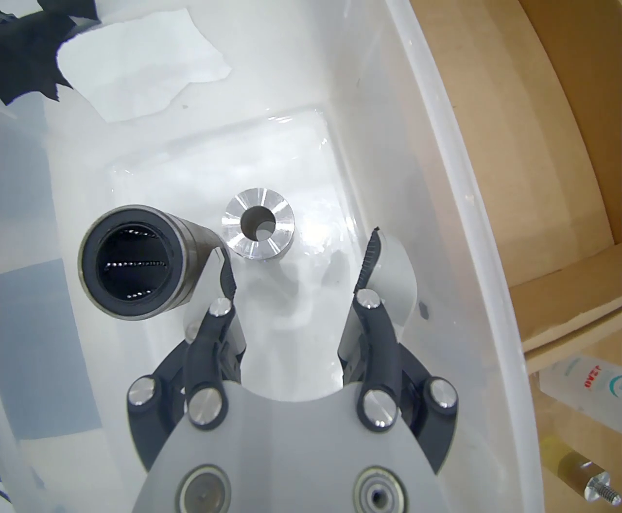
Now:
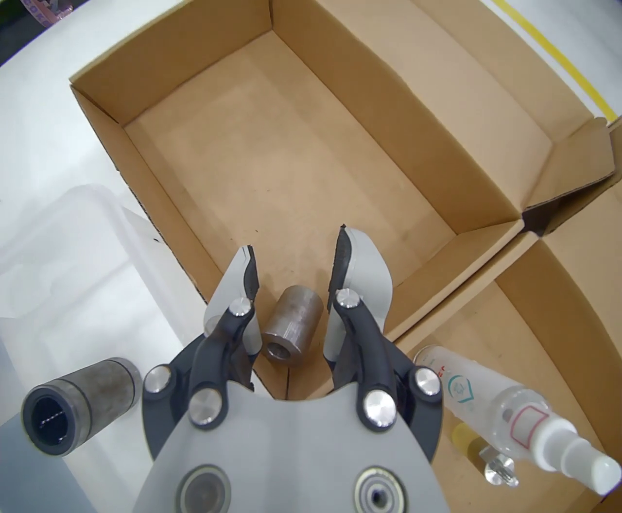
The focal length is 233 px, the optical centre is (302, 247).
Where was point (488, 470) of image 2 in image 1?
[587, 488]
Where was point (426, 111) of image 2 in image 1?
out of view
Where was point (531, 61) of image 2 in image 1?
out of view
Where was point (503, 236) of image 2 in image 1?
out of view
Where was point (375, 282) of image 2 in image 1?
moved
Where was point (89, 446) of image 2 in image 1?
[123, 326]
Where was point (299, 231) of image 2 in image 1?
[472, 167]
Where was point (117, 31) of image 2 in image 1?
out of view
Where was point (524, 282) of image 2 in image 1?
out of view
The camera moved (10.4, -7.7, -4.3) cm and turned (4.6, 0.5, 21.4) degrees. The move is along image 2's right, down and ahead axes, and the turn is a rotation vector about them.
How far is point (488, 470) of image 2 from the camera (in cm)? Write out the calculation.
Match in image 1: (587, 488)
Lens distortion: too large to triangulate
Estimated depth ≈ 15.0 cm
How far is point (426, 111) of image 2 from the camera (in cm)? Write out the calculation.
Match in image 1: out of view, so can't triangulate
Estimated depth ≈ 16.8 cm
